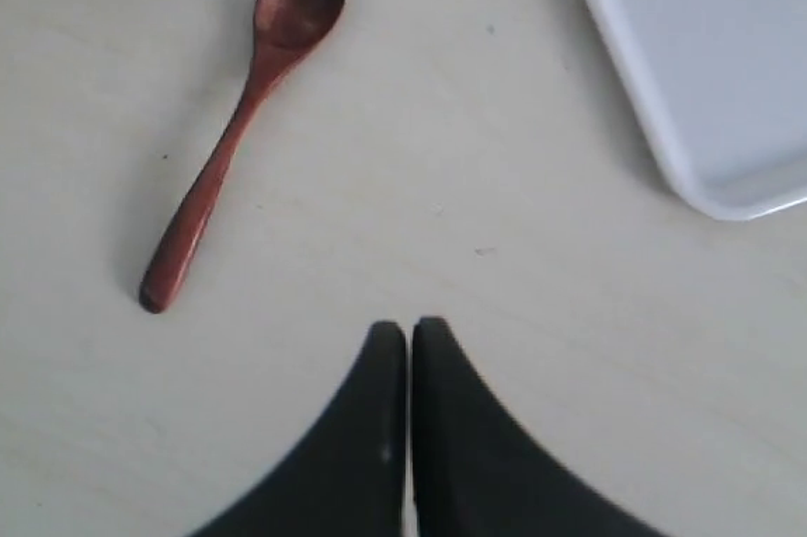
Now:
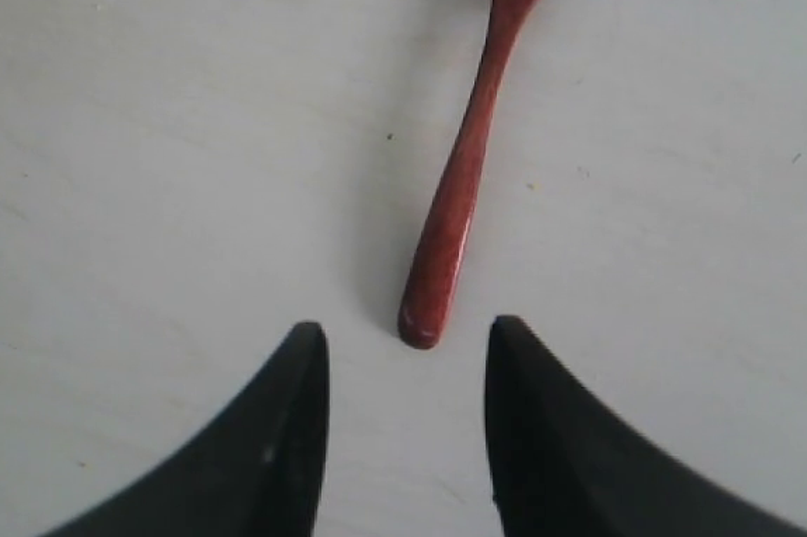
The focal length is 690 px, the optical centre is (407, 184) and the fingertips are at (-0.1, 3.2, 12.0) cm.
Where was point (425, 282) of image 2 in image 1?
[163, 261]
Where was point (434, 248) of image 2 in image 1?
[174, 237]
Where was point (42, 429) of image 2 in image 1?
out of view
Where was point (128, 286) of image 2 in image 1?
out of view
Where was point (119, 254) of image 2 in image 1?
out of view
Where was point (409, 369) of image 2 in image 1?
[140, 327]
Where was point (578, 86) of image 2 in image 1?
[304, 142]
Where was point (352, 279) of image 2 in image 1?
[113, 255]
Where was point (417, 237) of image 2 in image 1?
[164, 229]
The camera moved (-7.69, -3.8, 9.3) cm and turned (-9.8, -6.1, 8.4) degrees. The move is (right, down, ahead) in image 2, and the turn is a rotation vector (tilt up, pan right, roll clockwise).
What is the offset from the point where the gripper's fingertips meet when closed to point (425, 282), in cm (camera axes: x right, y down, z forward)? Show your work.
In image 1: (163, 261)
Lens distortion: small
With the camera's turn undone = (163, 261) rotated by (9.8, 6.1, -8.4) degrees = (249, 171)
Parallax in x = 249 - 425 = -176 px
Pixels from centre = 249 - 407 = -158 px
Depth = (focal length * move right - pixels from centre * move ahead) / parallax = (690 * (-7.69) - (-158) * 9.3) / (-176) = (-5306.1 - (-1469.4)) / (-176) = -3836.7 / (-176) = 21.8 cm
Right of the camera = (x - centre x) * depth / focal length = (425 - 407) * 21.8 / 690 = 0.6 cm
Down from the camera = (y - centre y) * depth / focal length = (282 - 184) * 21.8 / 690 = 3.1 cm
Offset = (right, down, depth) - fingertips = (0.6, 3.1, 21.8) - (-0.1, 3.2, 12.0) = (0.7, -0.1, 9.8) cm
Between the fingers? no
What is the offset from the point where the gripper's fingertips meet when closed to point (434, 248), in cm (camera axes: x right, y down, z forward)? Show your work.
In image 1: (174, 237)
Lens distortion: small
With the camera's turn undone = (174, 237) rotated by (9.8, 6.1, -8.4) degrees = (255, 146)
Parallax in x = 255 - 434 = -179 px
Pixels from centre = 255 - 407 = -152 px
Depth = (focal length * move right - pixels from centre * move ahead) / parallax = (690 * (-7.69) - (-152) * 9.3) / (-179) = (-5306.1 - (-1413.6)) / (-179) = -3892.5 / (-179) = 21.7 cm
Right of the camera = (x - centre x) * depth / focal length = (434 - 407) * 21.7 / 690 = 0.8 cm
Down from the camera = (y - centre y) * depth / focal length = (248 - 184) * 21.7 / 690 = 2.0 cm
Offset = (right, down, depth) - fingertips = (0.8, 2.0, 21.7) - (-0.1, 3.2, 12.0) = (0.9, -1.2, 9.7) cm
Between the fingers? no
